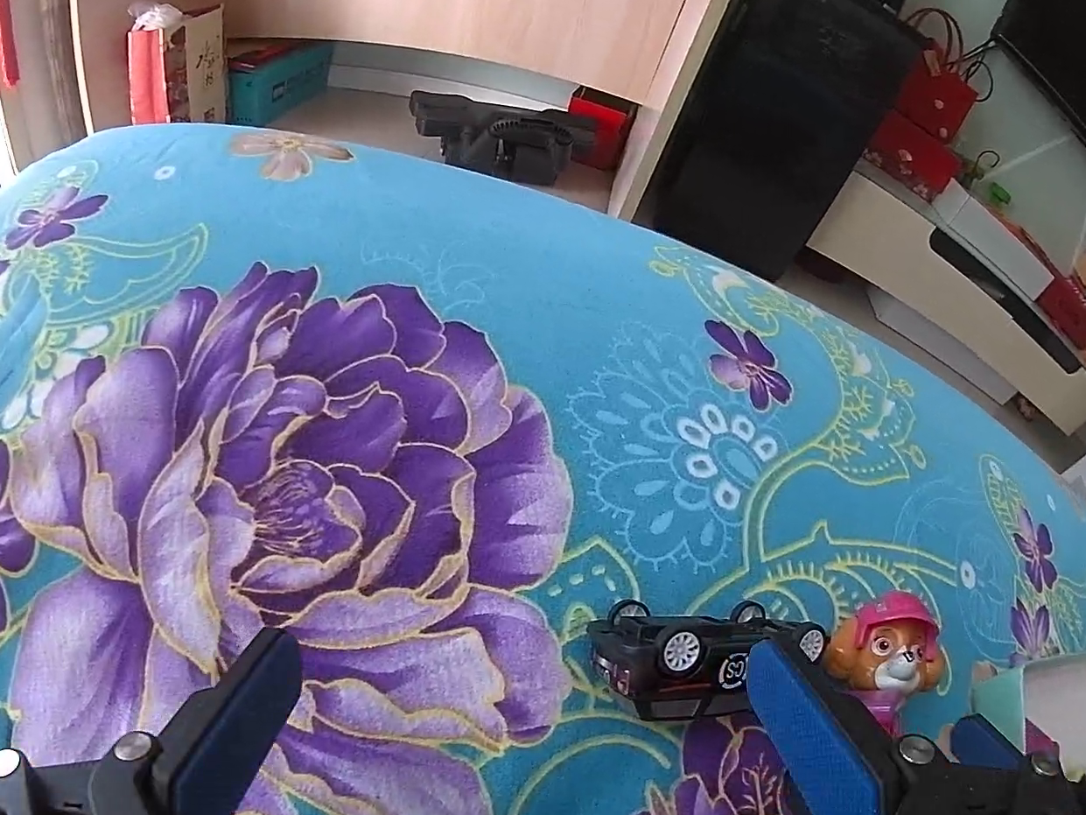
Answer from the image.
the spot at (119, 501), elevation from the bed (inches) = 0
